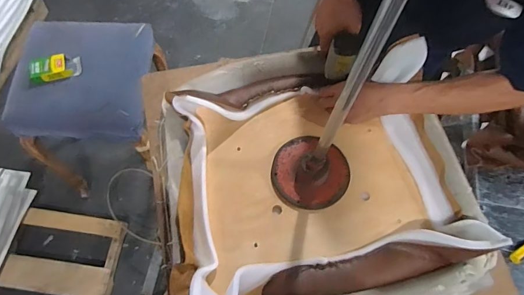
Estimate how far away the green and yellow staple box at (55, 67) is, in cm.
122.2
